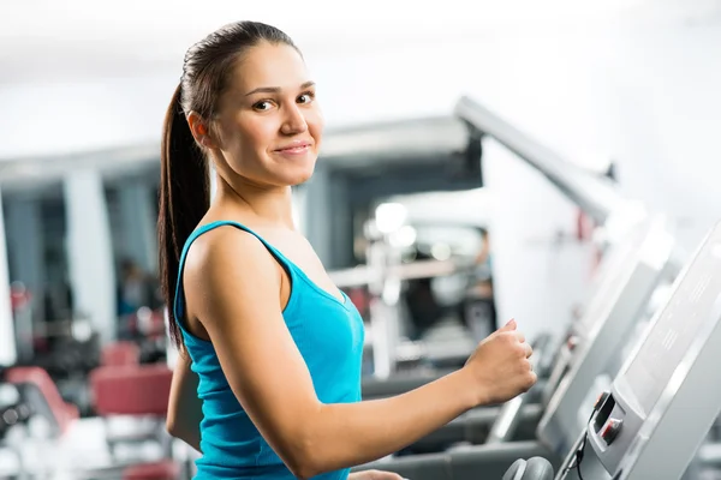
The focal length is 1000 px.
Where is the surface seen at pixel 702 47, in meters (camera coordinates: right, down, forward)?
(2.46, -1.39, 7.17)

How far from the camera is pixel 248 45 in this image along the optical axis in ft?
3.46

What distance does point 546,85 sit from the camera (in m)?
7.36

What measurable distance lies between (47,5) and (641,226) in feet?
15.2

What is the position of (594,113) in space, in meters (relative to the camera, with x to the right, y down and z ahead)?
(1.71, -0.92, 7.28)

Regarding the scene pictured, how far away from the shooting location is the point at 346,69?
7648 millimetres

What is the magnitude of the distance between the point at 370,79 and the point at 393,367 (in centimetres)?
239

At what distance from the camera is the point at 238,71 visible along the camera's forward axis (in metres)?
1.05

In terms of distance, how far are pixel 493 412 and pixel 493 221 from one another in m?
4.48

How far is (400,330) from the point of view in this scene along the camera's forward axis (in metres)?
11.1

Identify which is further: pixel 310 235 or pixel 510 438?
pixel 310 235

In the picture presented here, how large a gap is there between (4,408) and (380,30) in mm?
3567

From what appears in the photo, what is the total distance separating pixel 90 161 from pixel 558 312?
3.91 metres

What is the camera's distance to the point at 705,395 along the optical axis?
929 mm

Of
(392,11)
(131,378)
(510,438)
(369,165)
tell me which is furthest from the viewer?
(369,165)

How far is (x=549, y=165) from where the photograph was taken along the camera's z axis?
8.61ft

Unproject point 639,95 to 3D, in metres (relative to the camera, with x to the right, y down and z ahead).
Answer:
(2.02, -1.05, 7.20)

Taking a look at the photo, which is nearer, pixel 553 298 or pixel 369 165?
pixel 553 298

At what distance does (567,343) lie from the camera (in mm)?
2332

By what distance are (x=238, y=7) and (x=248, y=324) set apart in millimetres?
5570

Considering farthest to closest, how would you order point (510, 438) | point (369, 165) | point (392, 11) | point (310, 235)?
1. point (369, 165)
2. point (310, 235)
3. point (392, 11)
4. point (510, 438)

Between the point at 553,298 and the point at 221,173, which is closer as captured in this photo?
the point at 221,173

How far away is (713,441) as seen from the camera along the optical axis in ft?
13.4
